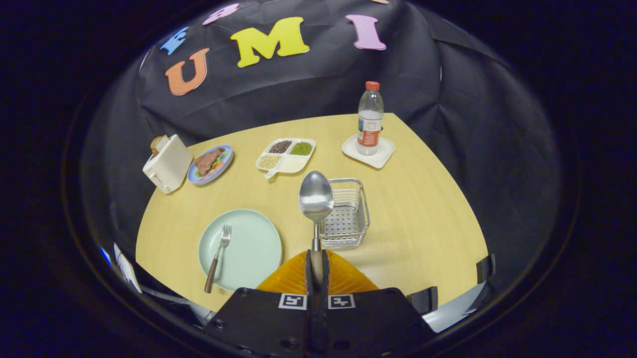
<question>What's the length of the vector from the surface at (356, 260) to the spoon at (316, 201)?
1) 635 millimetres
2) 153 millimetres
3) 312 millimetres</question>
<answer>2</answer>
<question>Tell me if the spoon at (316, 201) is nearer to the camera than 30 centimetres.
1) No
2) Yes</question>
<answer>2</answer>
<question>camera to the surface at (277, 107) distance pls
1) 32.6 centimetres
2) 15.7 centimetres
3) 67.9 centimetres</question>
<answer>3</answer>
